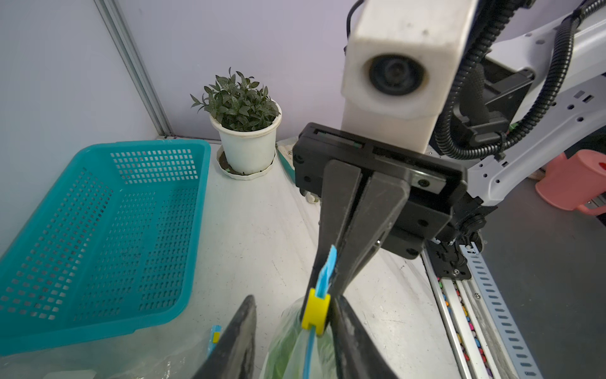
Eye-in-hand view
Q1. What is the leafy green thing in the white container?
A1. A potted plant

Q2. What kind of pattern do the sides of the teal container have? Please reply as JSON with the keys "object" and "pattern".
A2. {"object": "teal container", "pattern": "grid of small holes"}

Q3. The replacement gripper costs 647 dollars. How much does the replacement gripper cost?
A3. 647 dollars

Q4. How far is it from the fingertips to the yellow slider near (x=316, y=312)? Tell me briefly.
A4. approx 0.8 cm

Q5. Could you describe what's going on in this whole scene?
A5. A robot arm with a black gripper reaches over a pale tabletop and meets a bright yellow and blue piece, while the dark fingers of the gripper carrying the camera show at the bottom edge. A plastic basket and a potted plant sit on the table against a light wall. A pinkish-red object rests on a grey surface off to the right.

